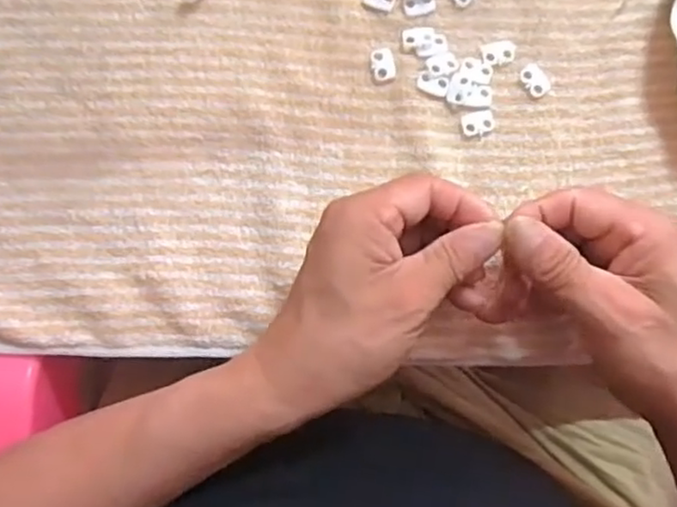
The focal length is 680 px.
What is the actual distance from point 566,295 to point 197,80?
0.23 meters

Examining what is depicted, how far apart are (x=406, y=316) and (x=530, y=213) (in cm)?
8.5

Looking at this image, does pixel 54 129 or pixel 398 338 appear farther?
pixel 54 129

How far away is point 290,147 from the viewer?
37.9cm

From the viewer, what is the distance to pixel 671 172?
38.7cm

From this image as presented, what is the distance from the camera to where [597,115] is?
388 mm

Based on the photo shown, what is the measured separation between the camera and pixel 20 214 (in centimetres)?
37.3

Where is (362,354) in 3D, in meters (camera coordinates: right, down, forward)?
(0.010, 0.043, 0.287)

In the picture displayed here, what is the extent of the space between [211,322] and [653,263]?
22.2 cm

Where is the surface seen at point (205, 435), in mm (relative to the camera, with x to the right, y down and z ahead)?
(-57, 78, 294)

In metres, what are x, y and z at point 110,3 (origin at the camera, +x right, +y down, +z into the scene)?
(-0.130, -0.143, 0.382)

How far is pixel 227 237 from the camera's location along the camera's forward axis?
0.38 m

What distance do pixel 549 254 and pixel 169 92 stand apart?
225 millimetres

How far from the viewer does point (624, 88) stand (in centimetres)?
38.9

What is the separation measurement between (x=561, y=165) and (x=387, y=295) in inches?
6.21

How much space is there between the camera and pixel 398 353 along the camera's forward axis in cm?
29.5

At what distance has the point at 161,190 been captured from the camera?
1.232ft

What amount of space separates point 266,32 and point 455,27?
0.11 metres

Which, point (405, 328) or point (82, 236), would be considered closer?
point (405, 328)

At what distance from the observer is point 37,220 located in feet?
1.22
